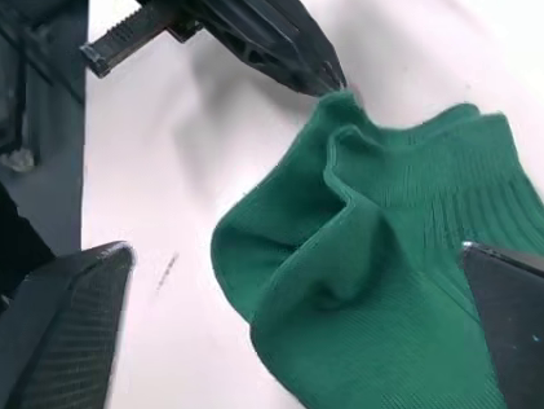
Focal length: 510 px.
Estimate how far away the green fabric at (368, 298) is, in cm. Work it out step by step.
Actual span ≈ 10.5 cm
Opposite edges: (265, 364), (536, 192)
Apparent span = sqrt((536 - 265)^2 + (364 - 192)^2) = 321 px
Depth = focal length * actual span / apparent span = 510 * 10.5 / 321 = 16.7 cm
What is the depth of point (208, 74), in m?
0.305
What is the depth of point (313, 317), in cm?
15.9
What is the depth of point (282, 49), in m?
0.192
